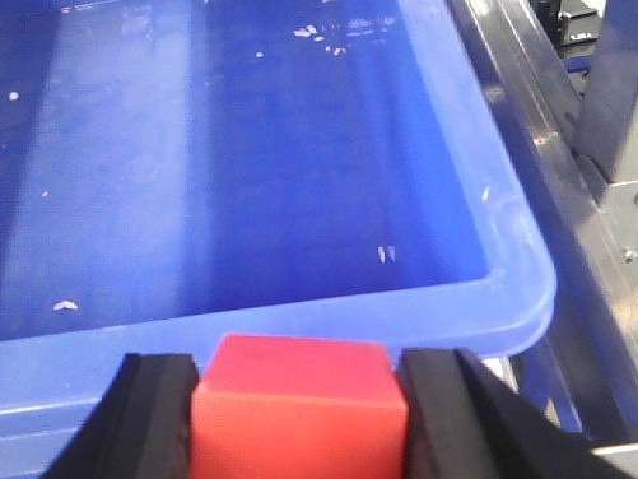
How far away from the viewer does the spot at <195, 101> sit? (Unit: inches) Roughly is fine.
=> 19 in
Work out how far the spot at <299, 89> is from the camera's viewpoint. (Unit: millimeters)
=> 478 mm
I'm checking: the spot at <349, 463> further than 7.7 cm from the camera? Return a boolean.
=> true
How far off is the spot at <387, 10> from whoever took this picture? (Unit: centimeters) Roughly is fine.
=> 29 cm
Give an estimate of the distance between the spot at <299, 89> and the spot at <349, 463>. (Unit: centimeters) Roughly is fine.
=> 41 cm
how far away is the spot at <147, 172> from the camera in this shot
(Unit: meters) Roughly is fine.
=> 0.44 m
